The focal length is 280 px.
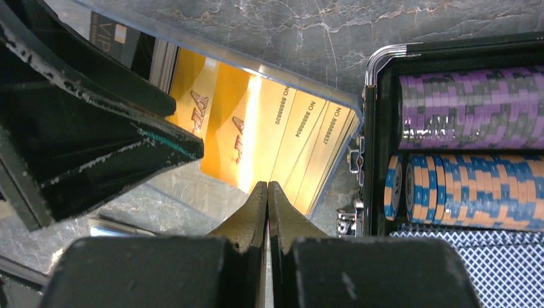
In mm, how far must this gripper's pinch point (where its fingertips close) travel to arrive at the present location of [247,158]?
50

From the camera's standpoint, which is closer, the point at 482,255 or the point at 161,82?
the point at 482,255

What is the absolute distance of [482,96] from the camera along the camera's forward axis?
12.3 cm

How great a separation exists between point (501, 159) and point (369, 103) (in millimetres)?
71

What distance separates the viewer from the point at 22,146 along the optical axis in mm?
101

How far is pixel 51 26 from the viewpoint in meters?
0.14

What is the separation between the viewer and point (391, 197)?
0.15m

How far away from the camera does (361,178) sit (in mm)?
156

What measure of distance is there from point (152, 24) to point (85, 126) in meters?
0.13

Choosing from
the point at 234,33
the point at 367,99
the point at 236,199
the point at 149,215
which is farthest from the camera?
the point at 149,215

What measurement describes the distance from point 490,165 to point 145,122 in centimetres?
17.1

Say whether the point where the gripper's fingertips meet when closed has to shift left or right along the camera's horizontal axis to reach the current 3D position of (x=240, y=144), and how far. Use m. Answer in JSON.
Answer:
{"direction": "left", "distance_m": 0.020}

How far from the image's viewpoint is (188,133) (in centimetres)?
15.4

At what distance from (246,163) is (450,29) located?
5.85 inches

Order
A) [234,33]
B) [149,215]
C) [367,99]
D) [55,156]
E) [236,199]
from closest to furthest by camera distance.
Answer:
[55,156] → [367,99] → [234,33] → [236,199] → [149,215]

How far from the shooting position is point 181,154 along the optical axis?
0.513 ft

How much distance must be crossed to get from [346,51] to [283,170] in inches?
3.45

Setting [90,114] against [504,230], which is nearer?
[90,114]

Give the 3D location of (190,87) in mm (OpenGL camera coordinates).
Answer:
(-61, 51, -210)

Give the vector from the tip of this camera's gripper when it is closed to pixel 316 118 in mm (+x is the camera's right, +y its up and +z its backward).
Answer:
(30, 40, -24)

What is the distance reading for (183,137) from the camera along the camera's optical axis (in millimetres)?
151

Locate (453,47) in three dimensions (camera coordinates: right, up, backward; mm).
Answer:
(86, 50, -129)

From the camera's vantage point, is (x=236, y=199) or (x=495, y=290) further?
(x=236, y=199)

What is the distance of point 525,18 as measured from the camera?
0.15 metres

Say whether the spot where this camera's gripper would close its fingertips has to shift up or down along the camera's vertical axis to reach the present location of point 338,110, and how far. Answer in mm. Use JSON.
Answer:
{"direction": "up", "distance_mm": 45}

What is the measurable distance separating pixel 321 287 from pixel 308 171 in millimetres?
156

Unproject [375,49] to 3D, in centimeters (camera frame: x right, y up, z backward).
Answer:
(6.5, 6.6, -17.1)
